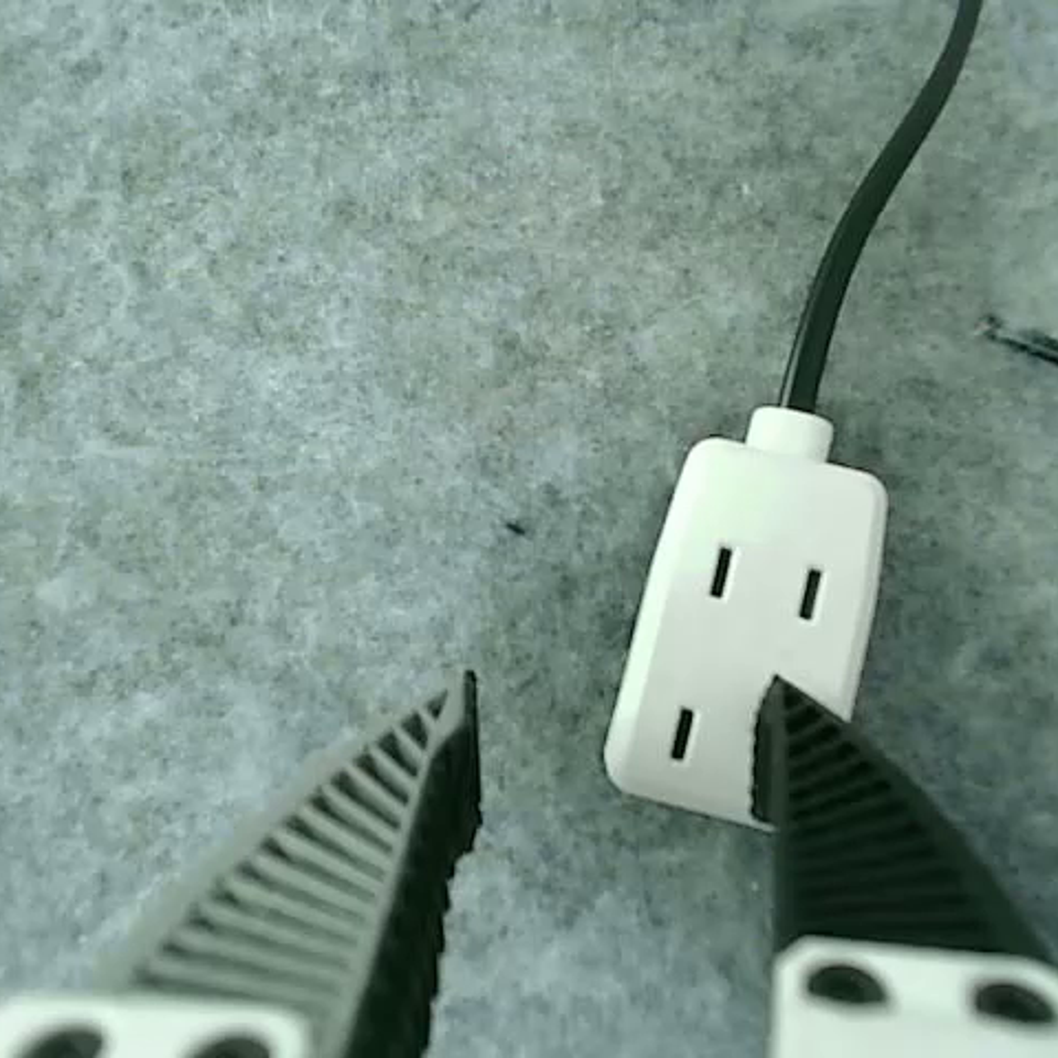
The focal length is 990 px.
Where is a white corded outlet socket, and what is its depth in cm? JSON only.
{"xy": [765, 571], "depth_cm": 13.0}
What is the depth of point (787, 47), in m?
0.161
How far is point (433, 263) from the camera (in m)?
0.162
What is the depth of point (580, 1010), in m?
0.145
